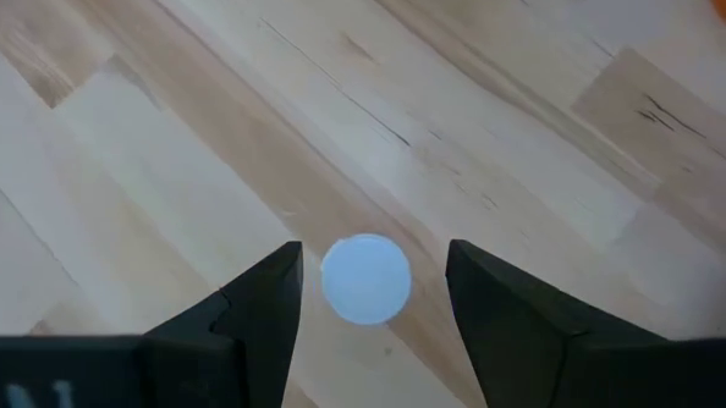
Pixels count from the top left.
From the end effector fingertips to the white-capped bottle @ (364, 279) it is 0.9 cm.
